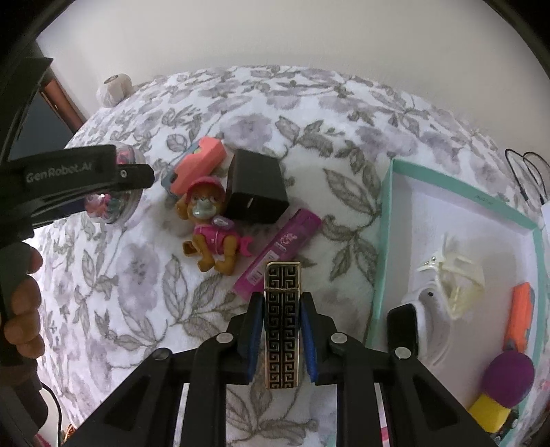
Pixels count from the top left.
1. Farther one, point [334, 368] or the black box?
That would be the black box.
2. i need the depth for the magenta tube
The camera is 14.9 cm from the magenta tube.
